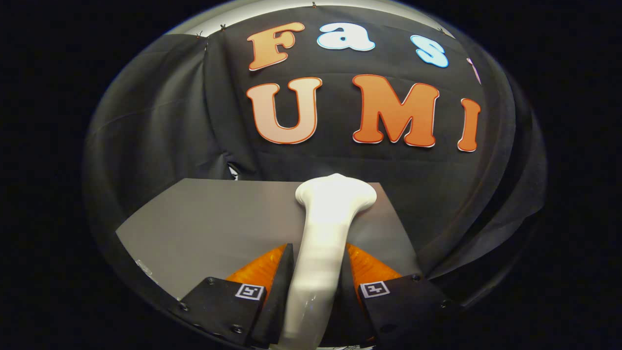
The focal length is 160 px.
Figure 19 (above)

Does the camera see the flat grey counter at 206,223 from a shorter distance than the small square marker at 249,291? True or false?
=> false
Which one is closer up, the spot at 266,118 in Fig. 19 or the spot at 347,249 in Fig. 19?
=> spot at 347,249 in Fig. 19
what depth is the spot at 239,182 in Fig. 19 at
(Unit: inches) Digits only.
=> 13.9
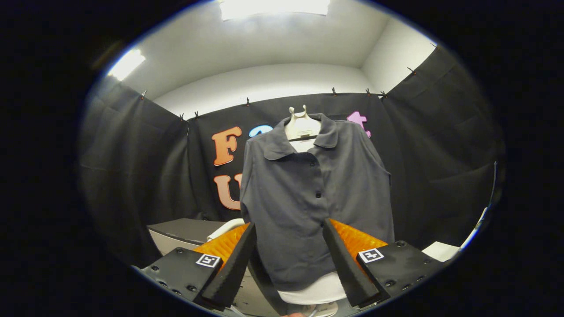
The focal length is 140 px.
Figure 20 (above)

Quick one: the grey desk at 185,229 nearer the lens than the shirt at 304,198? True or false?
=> false
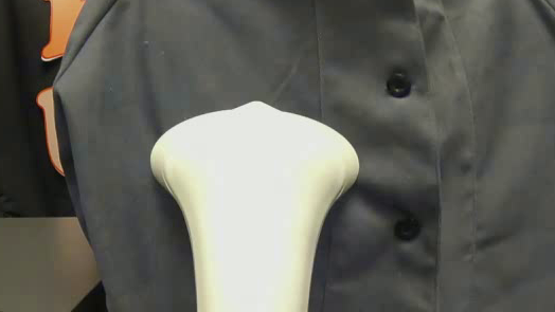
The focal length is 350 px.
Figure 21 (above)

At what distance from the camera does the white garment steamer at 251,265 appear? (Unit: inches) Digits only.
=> 4.3
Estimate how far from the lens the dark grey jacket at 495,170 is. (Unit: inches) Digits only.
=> 8.4
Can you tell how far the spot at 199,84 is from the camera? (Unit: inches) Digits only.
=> 8.4
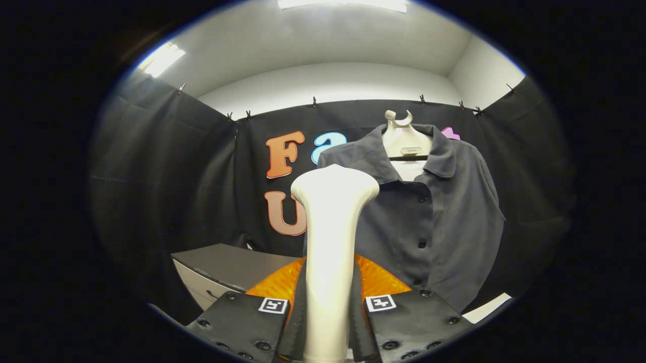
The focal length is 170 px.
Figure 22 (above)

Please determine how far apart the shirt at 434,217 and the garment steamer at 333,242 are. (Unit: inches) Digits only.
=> 10.2
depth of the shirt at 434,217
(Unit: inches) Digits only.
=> 10.5
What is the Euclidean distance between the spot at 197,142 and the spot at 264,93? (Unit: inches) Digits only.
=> 37.3
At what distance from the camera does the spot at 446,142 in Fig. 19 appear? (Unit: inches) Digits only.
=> 17.2
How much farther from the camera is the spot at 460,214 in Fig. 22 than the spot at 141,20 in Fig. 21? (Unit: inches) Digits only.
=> 1.5
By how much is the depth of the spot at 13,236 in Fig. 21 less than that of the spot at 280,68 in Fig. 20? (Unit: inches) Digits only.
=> 45.0
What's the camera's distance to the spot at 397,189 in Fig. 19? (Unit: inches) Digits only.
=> 23.4
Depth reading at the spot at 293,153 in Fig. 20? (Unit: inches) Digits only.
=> 16.4
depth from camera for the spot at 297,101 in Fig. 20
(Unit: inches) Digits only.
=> 46.6
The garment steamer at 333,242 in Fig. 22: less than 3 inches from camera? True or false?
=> false
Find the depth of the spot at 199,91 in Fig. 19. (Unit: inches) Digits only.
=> 24.6
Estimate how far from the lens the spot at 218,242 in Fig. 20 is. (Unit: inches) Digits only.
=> 3.6
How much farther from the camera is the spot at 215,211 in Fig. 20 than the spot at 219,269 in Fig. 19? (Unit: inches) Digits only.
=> 41.3
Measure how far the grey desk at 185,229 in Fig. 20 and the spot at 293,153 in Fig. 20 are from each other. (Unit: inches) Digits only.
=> 24.1
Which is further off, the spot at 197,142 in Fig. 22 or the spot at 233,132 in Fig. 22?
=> spot at 233,132 in Fig. 22
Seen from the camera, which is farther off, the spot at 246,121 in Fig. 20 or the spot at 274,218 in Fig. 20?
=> spot at 246,121 in Fig. 20
